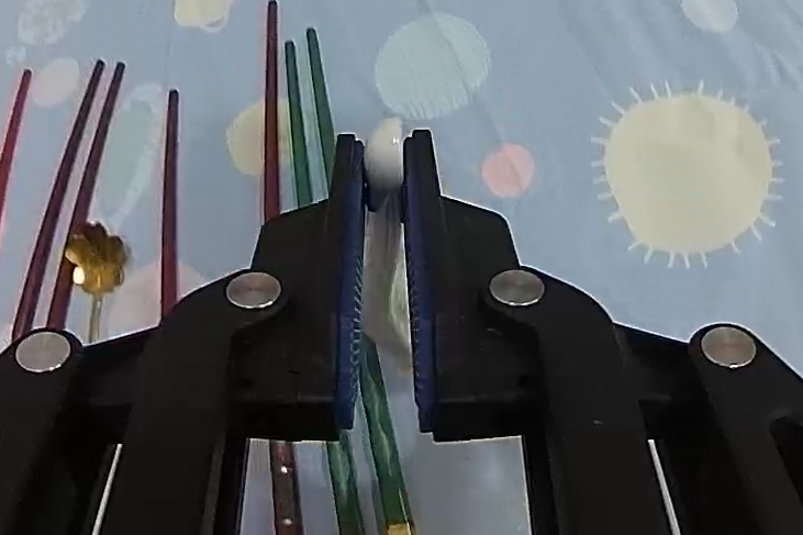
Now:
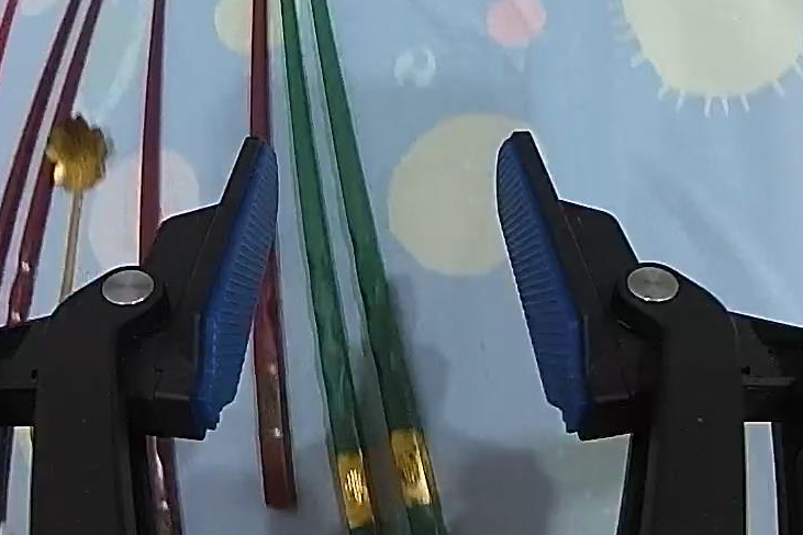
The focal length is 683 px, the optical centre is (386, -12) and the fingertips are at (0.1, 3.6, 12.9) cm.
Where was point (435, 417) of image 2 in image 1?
[425, 517]
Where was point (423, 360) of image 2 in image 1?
[415, 467]
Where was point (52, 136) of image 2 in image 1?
[70, 237]
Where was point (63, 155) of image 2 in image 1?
[82, 259]
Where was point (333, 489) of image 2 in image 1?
out of view
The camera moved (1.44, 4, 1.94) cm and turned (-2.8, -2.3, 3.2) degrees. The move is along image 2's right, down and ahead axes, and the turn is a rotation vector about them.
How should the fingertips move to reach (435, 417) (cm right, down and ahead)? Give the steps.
In image 1: (425, 517)
Lens distortion: too large to triangulate
Depth by eye ≈ 14.3 cm
Right of the camera ≈ 1.2 cm
Down from the camera ≈ 10.5 cm
From the fingertips = (right, down, depth) - fingertips = (1.2, 10.5, 14.3) - (0.1, 3.6, 12.9) = (1.1, 6.9, 1.4) cm
Between the fingers? no
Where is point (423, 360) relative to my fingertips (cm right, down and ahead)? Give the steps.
In image 1: (415, 467)
Lens distortion: too large to triangulate
Depth by eye ≈ 15.4 cm
Right of the camera ≈ 0.9 cm
Down from the camera ≈ 9.4 cm
From the fingertips = (right, down, depth) - fingertips = (0.9, 9.4, 15.4) - (0.1, 3.6, 12.9) = (0.8, 5.8, 2.5) cm
Between the fingers? no
